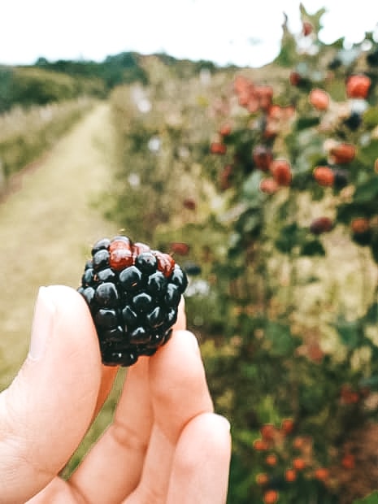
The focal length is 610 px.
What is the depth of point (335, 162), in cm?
17.6
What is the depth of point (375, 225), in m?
0.18
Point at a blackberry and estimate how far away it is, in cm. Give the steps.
Position in the image: (131, 297)
Edges: (128, 237), (134, 362)
Span in pixels = sqrt((134 - 128)**2 + (362 - 237)**2) = 125 px
True span ~ 2.6 cm
Depth = focal length * true span / span in pixels = 610 * 2.6 / 125 = 12.7 cm
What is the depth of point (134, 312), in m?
0.13
